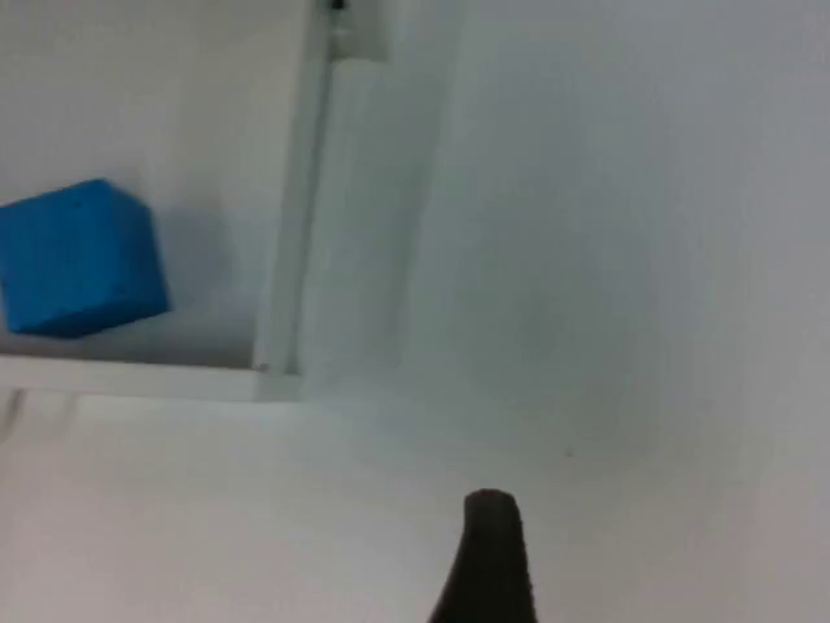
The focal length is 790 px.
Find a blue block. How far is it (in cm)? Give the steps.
Pixel: (82, 275)
Endpoints: (62, 190), (92, 332)
Span in pixels = sqrt((92 - 62)^2 + (332 - 190)^2) = 145 px
Actual span ≈ 6.4 cm
Distance from the camera = focal length * actual span / span in pixels = 790 * 6.4 / 145 = 34.9 cm
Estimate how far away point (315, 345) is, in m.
0.370
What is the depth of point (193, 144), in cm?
39.6
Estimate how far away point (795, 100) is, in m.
0.382
